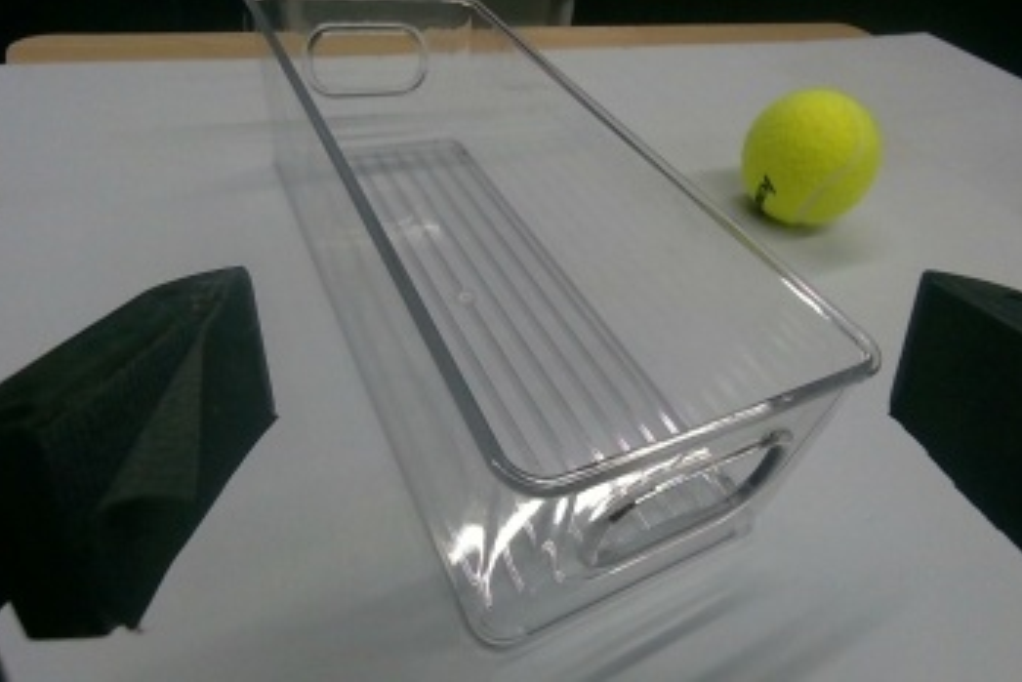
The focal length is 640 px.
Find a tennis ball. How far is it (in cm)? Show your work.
Position in the image: (809, 168)
Endpoints: (742, 156), (879, 156)
Size in pixels = 879 − 742 = 137 px
Actual size ≈ 6.4 cm
Depth = focal length × actual size / size in pixels = 640 × 6.4 / 137 = 29.9 cm
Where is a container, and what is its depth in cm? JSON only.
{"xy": [607, 364], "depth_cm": 23.7}
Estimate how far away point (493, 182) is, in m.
0.316
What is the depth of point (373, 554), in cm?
16.9
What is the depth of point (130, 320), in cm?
6.8
